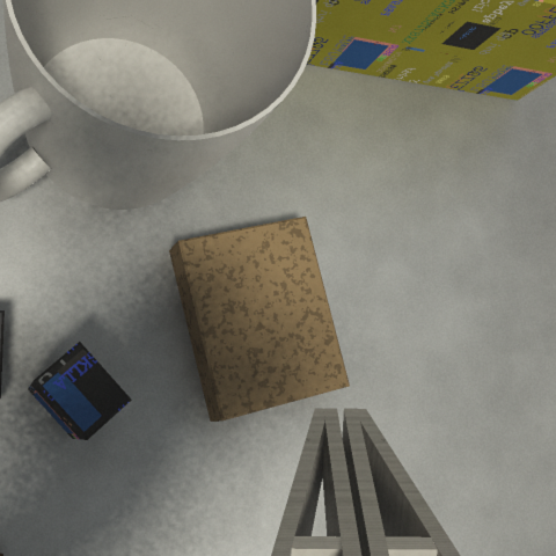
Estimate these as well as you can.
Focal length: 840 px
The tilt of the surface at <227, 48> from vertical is 5 degrees.
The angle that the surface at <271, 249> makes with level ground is 0 degrees.
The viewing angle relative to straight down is 21 degrees.
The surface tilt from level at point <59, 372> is 1 degree.
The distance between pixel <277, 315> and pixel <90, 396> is 3 inches.
